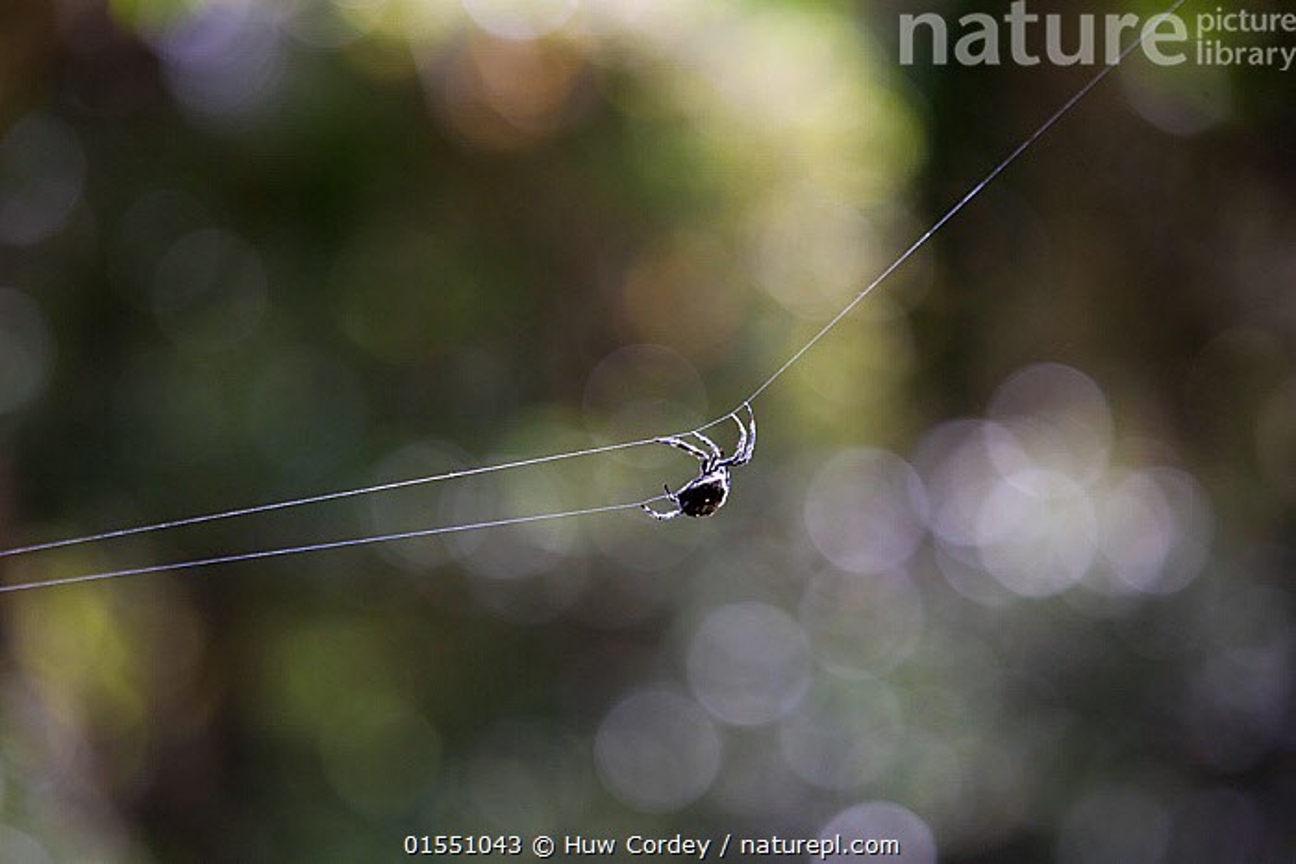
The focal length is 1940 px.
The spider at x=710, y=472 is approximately 0.9 inches in width.
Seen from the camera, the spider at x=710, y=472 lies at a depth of 20.8 inches.
